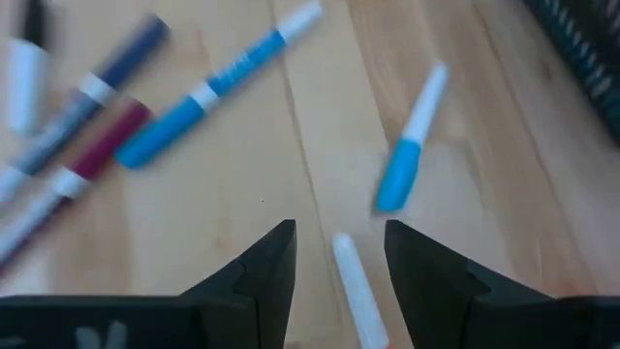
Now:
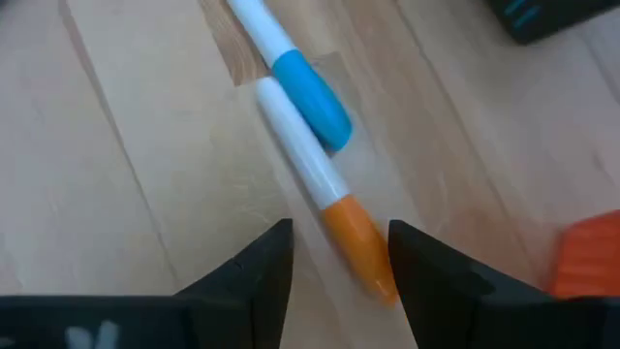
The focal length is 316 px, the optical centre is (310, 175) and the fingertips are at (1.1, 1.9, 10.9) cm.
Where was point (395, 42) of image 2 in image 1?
[512, 134]
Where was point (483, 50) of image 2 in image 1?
[586, 148]
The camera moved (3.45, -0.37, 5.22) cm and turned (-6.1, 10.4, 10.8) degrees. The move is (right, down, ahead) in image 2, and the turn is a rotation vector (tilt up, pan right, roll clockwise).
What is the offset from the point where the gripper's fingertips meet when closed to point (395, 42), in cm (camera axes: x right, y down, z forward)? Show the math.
In image 1: (512, 134)
Lens distortion: small
Corrected for the turn = (512, 134) rotated by (6.1, -10.4, -10.8) degrees = (430, 75)
Disparity in x = 430 - 395 = 35 px
Pixels from centre = 430 - 310 = 120 px
Depth = (focal length · move right - pixels from centre · move ahead) / disparity = (316 · 3.45 - 120 · 5.22) / 35 = (1090.2 - 626.4) / 35 = 463.8 / 35 = 13.3 cm
Right of the camera = (x - centre x) · depth / focal length = (395 - 310) · 13.3 / 316 = 3.6 cm
Down from the camera = (y - centre y) · depth / focal length = (42 - 175) · 13.3 / 316 = -5.6 cm
Offset = (right, down, depth) - fingertips = (3.6, -5.6, 13.3) - (1.1, 1.9, 10.9) = (2.5, -7.5, 2.4) cm
Between the fingers? no
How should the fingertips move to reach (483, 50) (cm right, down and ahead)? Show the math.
In image 1: (586, 148)
Lens distortion: small
Corrected for the turn = (586, 148) rotated by (6.1, -10.4, -10.8) degrees = (491, 78)
Disparity in y = 78 - 50 = 28 px
Pixels from centre = 78 - 175 = -97 px
Depth = (focal length · move down - pixels from centre · move ahead) / disparity = (316 · (-0.37) - (-97) · 5.22) / 28 = (-116.92 - (-506.34)) / 28 = 389.42 / 28 = 13.9 cm
Right of the camera = (x - centre x) · depth / focal length = (483 - 310) · 13.9 / 316 = 7.6 cm
Down from the camera = (y - centre y) · depth / focal length = (50 - 175) · 13.9 / 316 = -5.5 cm
Offset = (right, down, depth) - fingertips = (7.6, -5.5, 13.9) - (1.1, 1.9, 10.9) = (6.5, -7.4, 3.0) cm
Between the fingers? no
